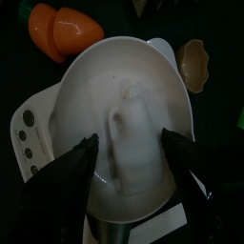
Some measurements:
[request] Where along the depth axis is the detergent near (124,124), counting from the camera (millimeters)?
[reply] around 129 mm
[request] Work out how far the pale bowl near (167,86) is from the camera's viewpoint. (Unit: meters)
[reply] around 0.132 m
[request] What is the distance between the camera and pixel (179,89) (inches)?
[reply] around 5.0 in
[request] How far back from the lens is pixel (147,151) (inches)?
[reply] around 5.0 in
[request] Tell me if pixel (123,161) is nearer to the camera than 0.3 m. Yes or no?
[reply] yes
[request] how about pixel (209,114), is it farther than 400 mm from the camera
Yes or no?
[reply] no
